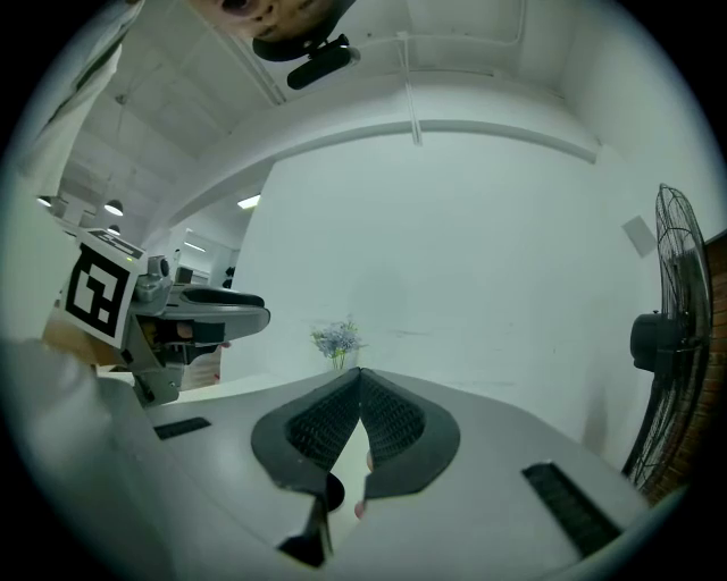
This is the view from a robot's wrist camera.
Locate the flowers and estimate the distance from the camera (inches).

(337,339), 16 in

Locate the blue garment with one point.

can't see any blue garment

